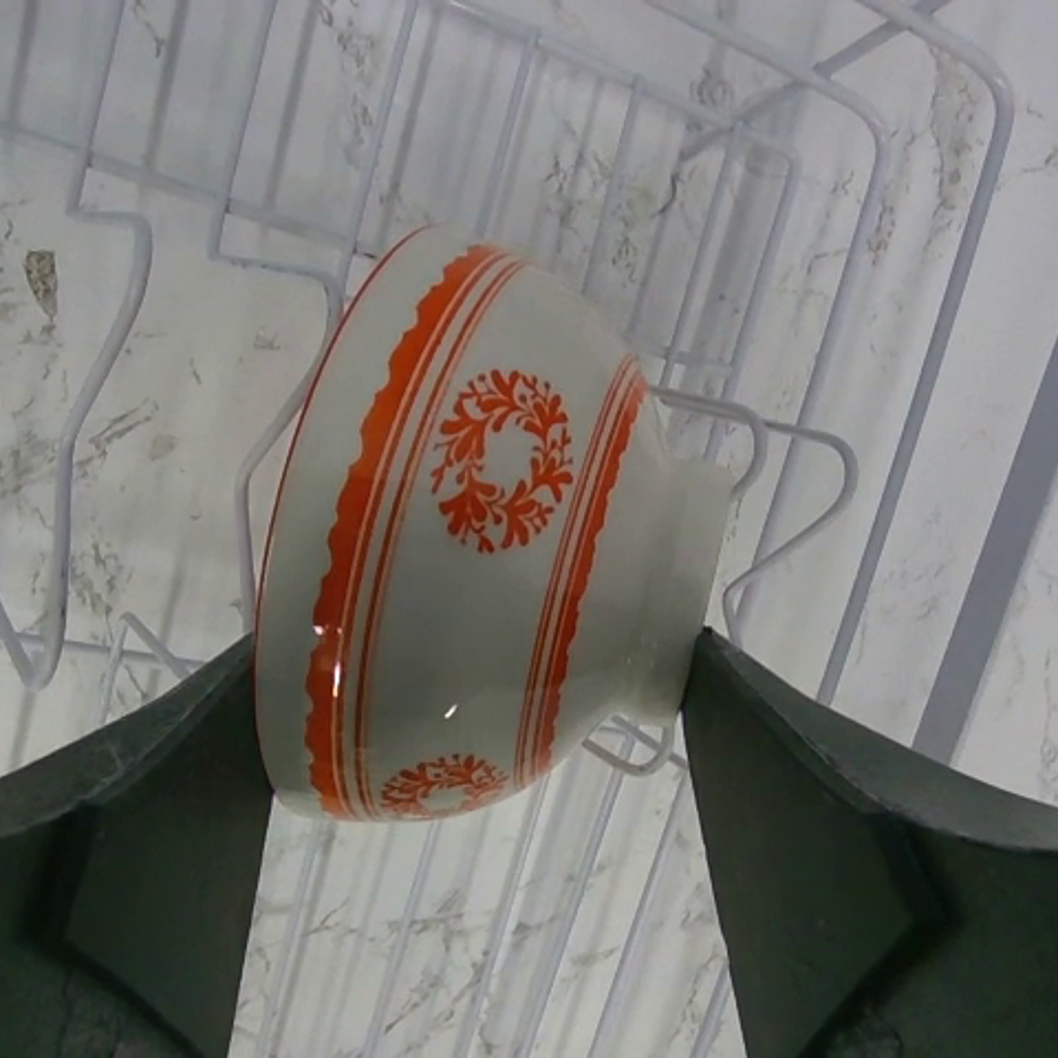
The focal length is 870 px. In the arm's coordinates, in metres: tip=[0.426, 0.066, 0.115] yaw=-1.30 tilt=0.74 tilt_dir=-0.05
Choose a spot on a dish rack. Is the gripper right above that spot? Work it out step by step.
Dish rack: pixel (470, 115)
Going straight down, the gripper lands at: (483, 651)
Offset right in the image ≈ 0.025 m
Offset up in the image ≈ 0.116 m
Image right, in the arm's axes = (cos(yaw), sin(yaw)) = (cos(-1.30), sin(-1.30)) = (0.267, -0.964)
Image up, in the arm's axes = (-sin(yaw), cos(yaw)) = (0.964, 0.267)
Move = offset right · image right + offset up · image up = 0.025 · (0.267, -0.964) + 0.116 · (0.964, 0.267) = (0.118, 0.007) m
Target = tip + move = (0.426, 0.066) + (0.118, 0.007) = (0.544, 0.073) m
Length of the move = √(0.118² + 0.007²) = 0.118 m
Lined up (within 0.02 m)? 0.118 ≥ 0.02, so no
